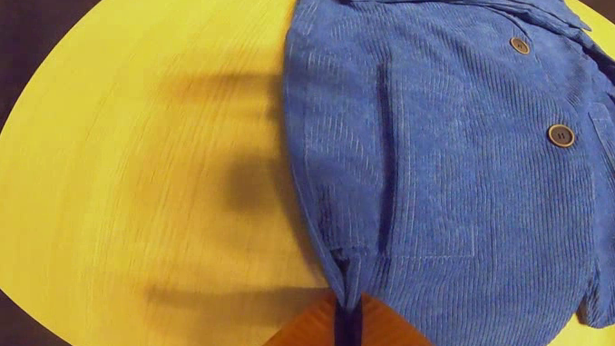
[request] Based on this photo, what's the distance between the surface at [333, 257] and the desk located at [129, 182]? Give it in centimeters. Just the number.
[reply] 15.6
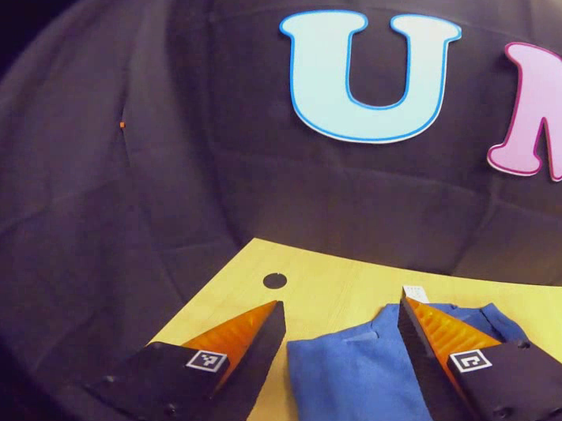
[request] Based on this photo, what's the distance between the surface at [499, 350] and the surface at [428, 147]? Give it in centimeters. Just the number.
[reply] 28.6
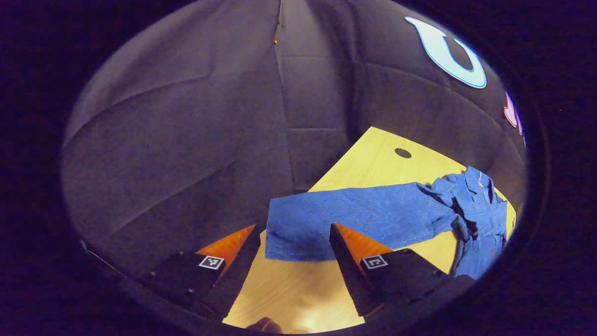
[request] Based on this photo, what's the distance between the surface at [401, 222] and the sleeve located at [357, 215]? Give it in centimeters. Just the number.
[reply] 8.5
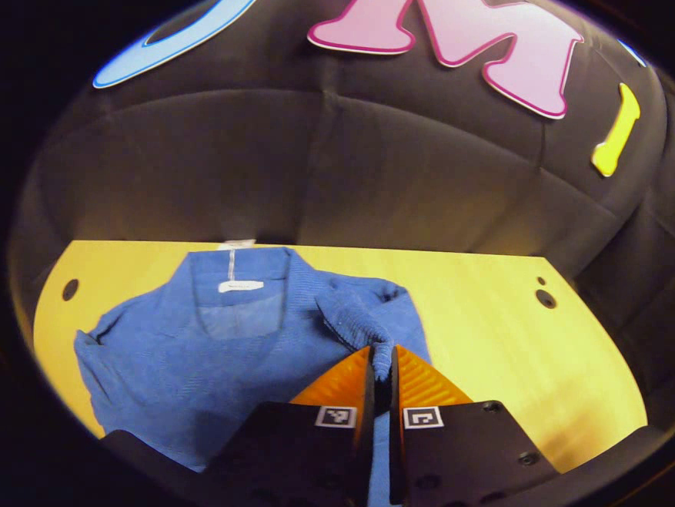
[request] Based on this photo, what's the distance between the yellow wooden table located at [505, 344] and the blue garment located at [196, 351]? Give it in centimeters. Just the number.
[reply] 34.7
